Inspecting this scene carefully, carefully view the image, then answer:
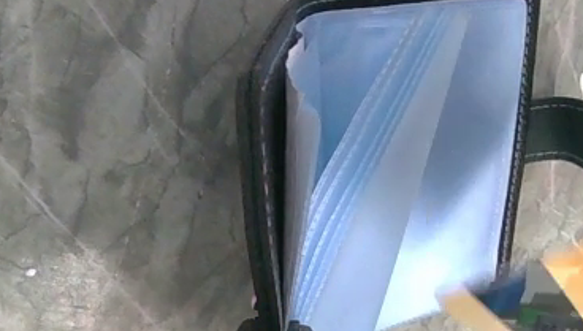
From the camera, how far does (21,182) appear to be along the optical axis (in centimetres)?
15.4

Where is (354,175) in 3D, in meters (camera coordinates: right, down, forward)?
(0.015, 0.003, 0.166)

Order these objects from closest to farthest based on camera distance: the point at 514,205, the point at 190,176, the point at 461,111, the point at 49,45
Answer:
the point at 49,45 → the point at 190,176 → the point at 461,111 → the point at 514,205

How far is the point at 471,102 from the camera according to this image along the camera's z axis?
0.20 m

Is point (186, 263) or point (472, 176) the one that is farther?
point (472, 176)

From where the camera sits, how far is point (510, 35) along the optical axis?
0.20m

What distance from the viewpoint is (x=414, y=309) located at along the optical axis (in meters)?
0.21

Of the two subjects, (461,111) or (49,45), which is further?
(461,111)

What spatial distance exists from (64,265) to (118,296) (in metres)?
0.02

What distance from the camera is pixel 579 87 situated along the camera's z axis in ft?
0.76

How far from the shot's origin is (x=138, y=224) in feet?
0.56

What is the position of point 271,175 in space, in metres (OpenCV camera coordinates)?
(-0.004, 0.002, 0.142)

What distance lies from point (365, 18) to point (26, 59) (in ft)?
0.27

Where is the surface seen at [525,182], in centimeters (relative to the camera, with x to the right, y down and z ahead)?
(8.0, 0.6, 23.2)

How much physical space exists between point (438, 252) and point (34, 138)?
119mm

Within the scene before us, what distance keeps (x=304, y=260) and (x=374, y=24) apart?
66mm

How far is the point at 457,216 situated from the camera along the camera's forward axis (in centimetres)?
20.6

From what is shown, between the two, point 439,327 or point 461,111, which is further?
point 439,327

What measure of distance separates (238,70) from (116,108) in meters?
0.03

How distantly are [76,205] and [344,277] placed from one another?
0.216 ft

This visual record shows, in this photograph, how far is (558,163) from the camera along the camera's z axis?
239mm

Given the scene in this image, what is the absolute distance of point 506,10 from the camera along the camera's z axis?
0.20 metres

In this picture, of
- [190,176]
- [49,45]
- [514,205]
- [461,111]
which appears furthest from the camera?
[514,205]
